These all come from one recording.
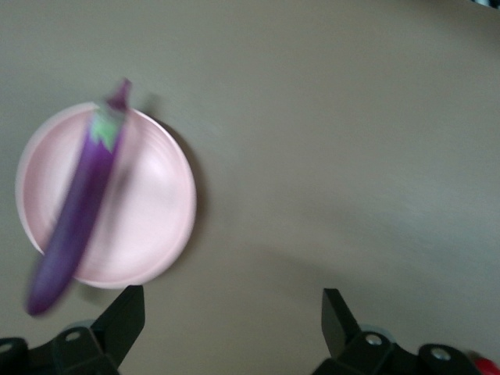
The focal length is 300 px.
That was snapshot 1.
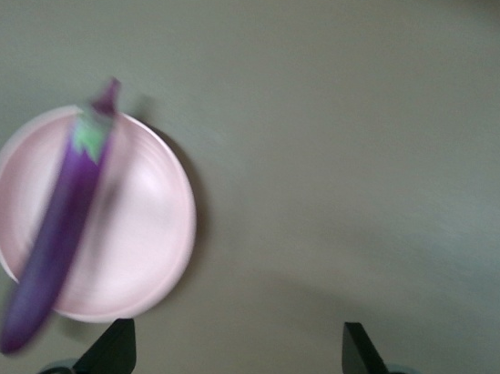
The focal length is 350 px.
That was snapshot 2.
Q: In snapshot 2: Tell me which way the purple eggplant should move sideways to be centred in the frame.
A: right
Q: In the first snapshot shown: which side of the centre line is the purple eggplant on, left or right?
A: left
